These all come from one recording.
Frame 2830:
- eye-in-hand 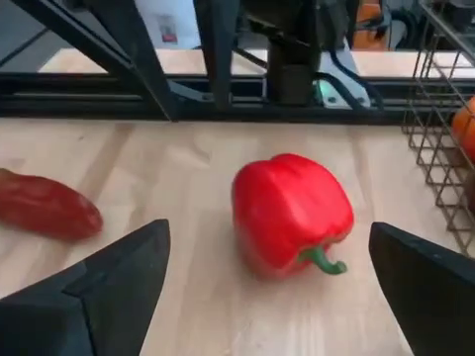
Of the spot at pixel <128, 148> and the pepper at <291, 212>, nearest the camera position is the pepper at <291, 212>.
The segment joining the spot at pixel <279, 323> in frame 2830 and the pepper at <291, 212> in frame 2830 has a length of 3.0 in.
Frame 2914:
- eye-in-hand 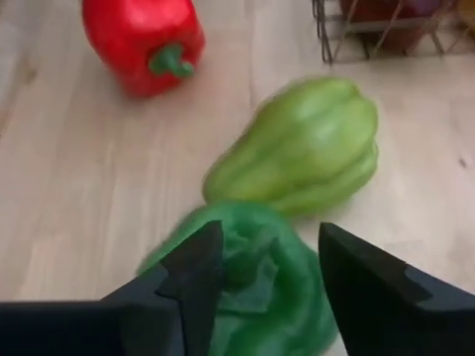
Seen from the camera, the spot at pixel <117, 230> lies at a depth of 7.9 in.
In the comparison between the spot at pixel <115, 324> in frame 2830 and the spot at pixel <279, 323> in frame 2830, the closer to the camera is the spot at pixel <115, 324> in frame 2830.
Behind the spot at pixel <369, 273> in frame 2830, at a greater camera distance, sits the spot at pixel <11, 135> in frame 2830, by 5.1 in.
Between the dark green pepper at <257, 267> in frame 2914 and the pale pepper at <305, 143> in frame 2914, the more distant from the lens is the pale pepper.
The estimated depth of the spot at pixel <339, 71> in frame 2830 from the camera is 14.0 in.
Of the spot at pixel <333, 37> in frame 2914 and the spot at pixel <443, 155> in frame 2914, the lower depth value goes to the spot at pixel <443, 155> in frame 2914.
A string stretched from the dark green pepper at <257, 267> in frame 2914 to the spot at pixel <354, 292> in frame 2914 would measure 1.4 in.
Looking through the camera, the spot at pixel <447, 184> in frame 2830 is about 11.0 in away.
